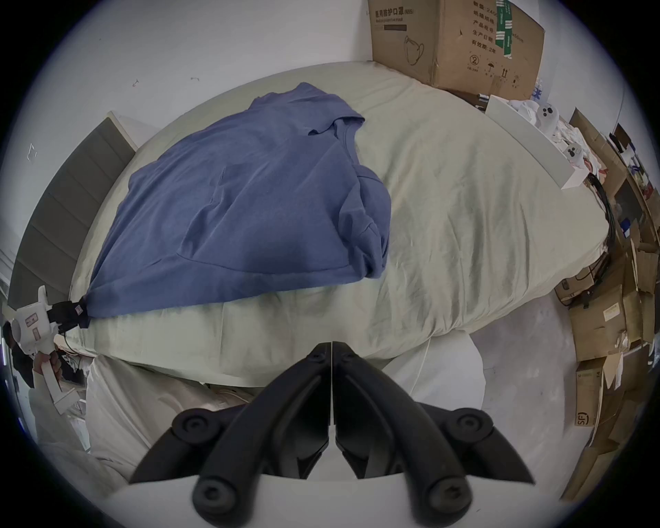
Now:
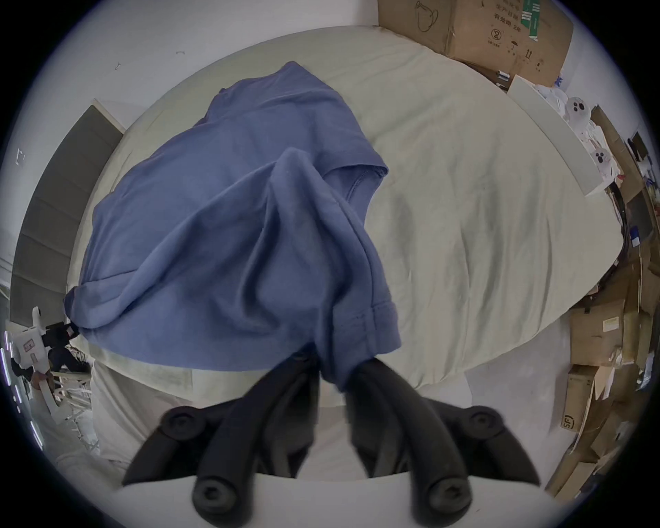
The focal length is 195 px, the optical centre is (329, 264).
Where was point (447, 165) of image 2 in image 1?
[433, 171]
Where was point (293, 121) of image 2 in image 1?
[314, 142]
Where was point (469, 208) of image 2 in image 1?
[452, 198]
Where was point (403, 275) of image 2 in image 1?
[406, 243]
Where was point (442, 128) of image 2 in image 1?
[428, 145]
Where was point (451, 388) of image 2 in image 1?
[461, 342]
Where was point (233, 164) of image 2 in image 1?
[268, 171]
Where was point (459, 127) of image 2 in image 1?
[441, 144]
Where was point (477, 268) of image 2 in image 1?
[463, 239]
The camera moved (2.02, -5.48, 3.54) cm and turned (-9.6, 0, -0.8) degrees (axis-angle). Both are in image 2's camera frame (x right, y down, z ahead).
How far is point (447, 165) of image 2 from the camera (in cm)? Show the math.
Same point in image 1: (433, 171)
Lens distortion: too large to triangulate
Depth by eye ≈ 15.1 cm
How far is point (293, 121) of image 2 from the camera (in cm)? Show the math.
Same point in image 1: (314, 142)
Lens distortion: too large to triangulate
Depth by eye ≈ 17.3 cm
